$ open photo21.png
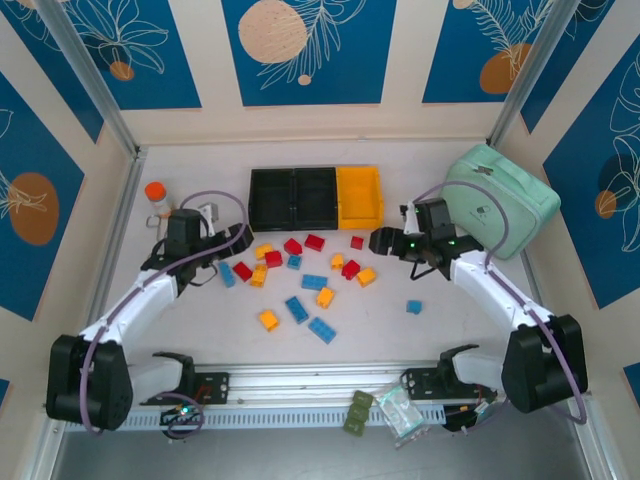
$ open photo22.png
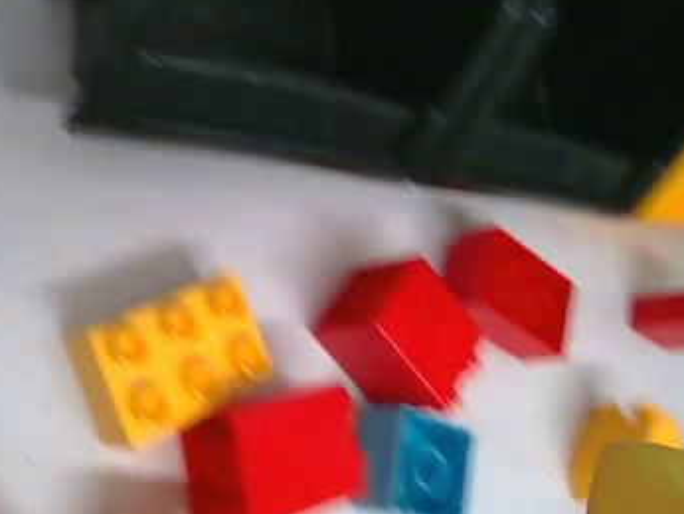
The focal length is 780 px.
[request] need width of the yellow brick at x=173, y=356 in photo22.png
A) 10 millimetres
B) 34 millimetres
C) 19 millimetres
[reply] B
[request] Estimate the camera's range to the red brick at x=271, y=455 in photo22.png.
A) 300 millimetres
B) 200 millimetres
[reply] B
